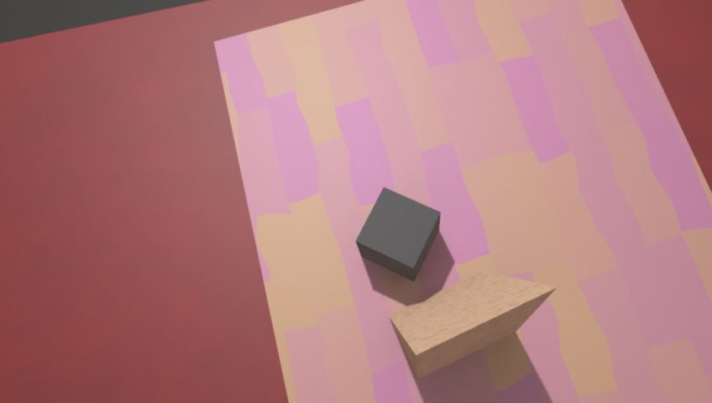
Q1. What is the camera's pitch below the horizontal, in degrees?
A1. 70

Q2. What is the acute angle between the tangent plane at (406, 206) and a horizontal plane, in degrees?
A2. 0

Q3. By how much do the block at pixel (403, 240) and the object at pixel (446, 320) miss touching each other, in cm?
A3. 1.3

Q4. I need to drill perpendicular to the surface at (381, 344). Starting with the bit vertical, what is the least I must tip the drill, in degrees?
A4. 0

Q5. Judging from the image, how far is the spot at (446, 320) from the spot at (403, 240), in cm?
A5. 8.9

